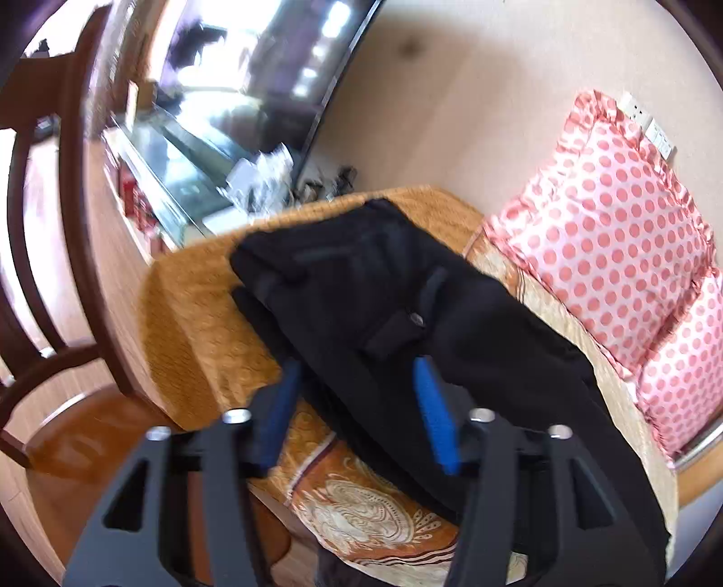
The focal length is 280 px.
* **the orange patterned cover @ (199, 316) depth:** 14 centimetres.
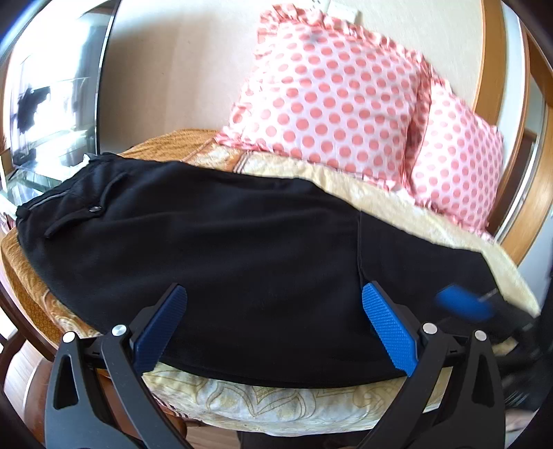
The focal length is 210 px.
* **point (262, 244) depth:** 18 centimetres.
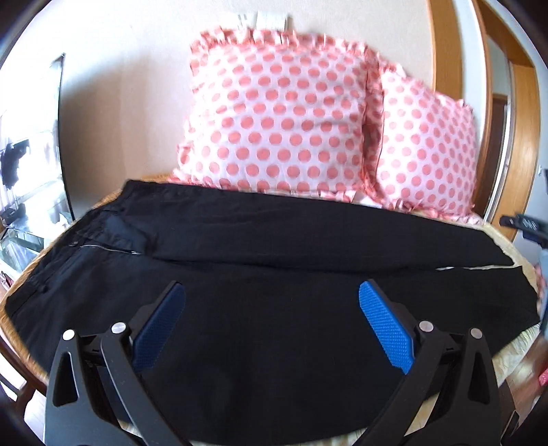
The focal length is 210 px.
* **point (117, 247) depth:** 23 centimetres.
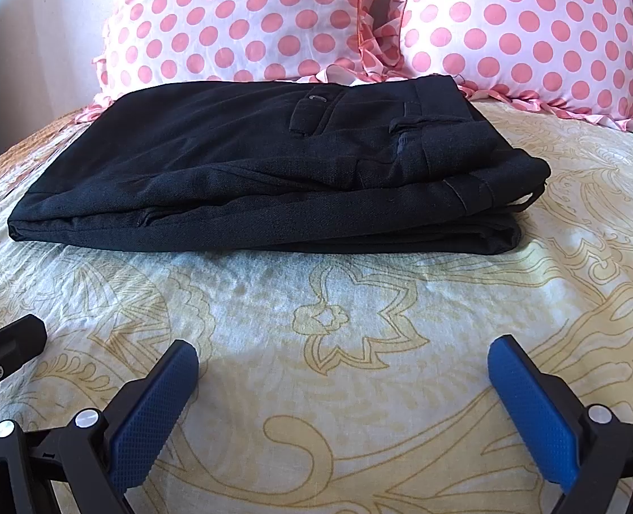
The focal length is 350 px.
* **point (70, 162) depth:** 21 centimetres.
